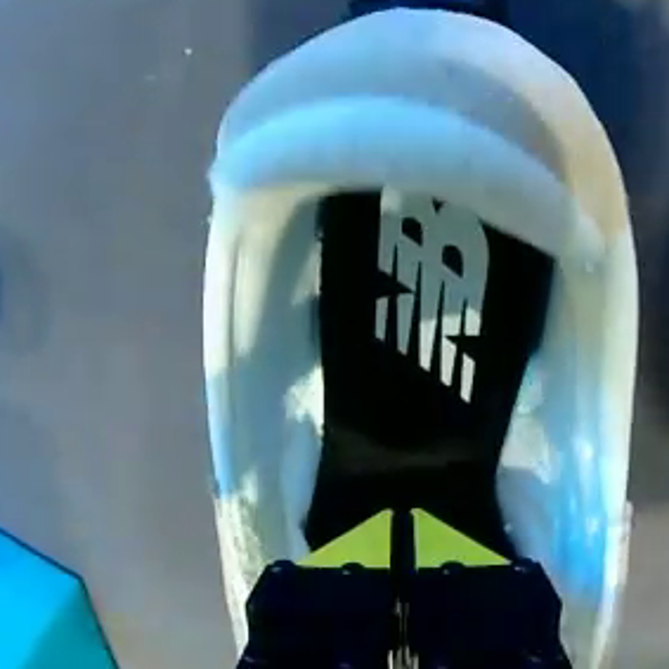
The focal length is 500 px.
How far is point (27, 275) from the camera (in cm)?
18.7
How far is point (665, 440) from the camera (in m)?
0.18
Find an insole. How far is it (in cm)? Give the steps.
Pixel: (433, 296)
Edge pixels: (322, 368), (520, 377)
Size in pixels = √((520 - 322)² + (377 - 368)²) = 198 px
True size ≈ 5.3 cm
Distance from the camera = focal length × true size / size in pixels = 500 × 5.3 / 198 = 13.4 cm
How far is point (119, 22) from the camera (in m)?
0.14
